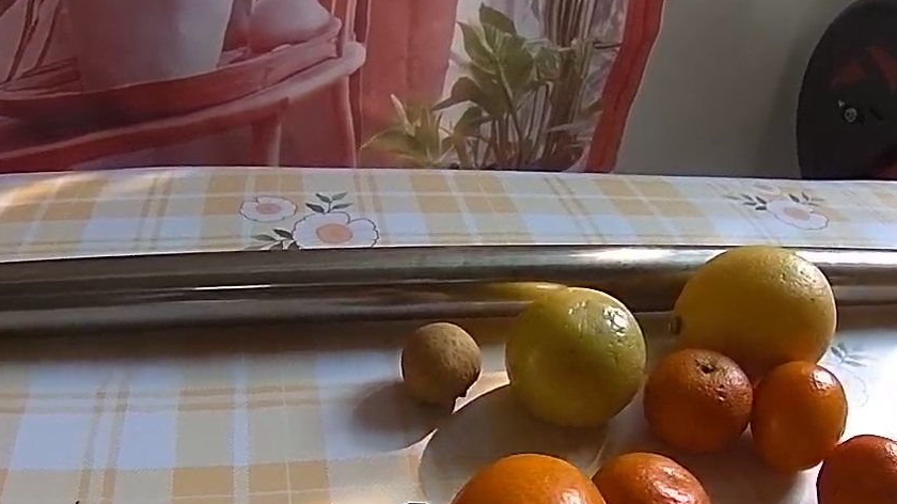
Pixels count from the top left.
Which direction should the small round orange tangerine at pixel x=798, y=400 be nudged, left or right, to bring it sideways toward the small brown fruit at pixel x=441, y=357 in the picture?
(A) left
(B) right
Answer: A
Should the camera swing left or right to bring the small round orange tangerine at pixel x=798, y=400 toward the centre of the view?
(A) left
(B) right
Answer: B
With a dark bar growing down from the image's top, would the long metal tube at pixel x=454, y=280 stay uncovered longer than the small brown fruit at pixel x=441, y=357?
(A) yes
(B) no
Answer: B
